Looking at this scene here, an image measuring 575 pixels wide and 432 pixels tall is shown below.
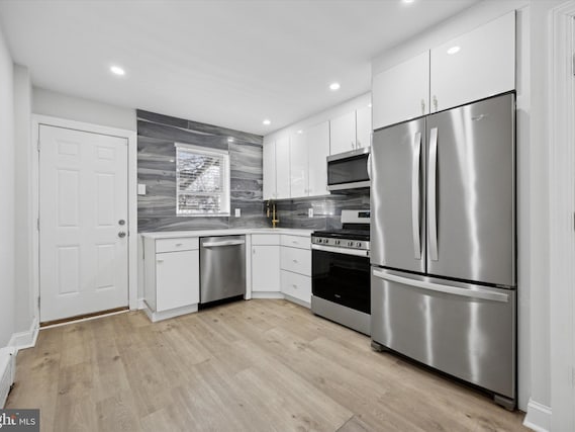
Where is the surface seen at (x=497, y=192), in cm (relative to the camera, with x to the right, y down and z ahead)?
(123, -14, 154)

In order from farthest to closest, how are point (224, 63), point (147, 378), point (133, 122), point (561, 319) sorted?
point (133, 122)
point (224, 63)
point (147, 378)
point (561, 319)

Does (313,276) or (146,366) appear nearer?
(146,366)

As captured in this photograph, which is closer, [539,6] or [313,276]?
[539,6]

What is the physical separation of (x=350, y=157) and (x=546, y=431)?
2431mm

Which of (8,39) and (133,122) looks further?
(133,122)

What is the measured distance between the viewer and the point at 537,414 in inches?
54.8

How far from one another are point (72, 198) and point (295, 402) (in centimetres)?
312

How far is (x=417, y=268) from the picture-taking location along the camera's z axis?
1902mm

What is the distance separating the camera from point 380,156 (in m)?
2.17

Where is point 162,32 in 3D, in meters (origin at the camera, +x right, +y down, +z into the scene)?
(-0.93, -1.36, 2.01)

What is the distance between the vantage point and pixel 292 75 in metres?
2.65

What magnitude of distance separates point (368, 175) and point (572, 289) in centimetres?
177

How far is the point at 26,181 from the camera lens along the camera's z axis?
2488 mm

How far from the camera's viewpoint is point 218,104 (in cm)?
331

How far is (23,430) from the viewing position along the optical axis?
1.38 metres

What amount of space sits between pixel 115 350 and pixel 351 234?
235cm

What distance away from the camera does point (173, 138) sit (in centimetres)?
370

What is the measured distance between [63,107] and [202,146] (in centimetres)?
156

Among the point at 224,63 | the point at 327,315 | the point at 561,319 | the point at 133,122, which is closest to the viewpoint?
the point at 561,319

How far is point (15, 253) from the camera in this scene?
245cm

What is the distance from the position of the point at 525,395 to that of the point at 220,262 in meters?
2.95

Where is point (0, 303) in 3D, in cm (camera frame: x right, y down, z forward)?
(-201, 61, 193)
